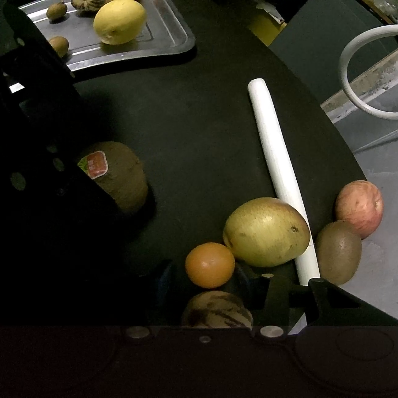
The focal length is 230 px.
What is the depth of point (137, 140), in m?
0.184
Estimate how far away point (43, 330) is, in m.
0.047
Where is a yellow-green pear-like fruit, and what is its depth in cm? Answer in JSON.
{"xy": [267, 230], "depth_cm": 15.2}
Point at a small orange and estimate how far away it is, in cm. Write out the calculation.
Location: (209, 264)
Edges: (187, 273), (234, 258)
Size in pixels = sqrt((234 - 187)^2 + (273 - 258)^2) = 49 px
Real size: about 3.5 cm
Distance from the camera = focal length * real size / size in pixels = 230 * 3.5 / 49 = 16.4 cm
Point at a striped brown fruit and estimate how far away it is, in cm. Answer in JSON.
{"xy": [218, 309], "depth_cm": 13.7}
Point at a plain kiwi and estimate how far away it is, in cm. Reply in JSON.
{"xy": [339, 250], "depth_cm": 18.8}
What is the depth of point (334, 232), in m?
0.198
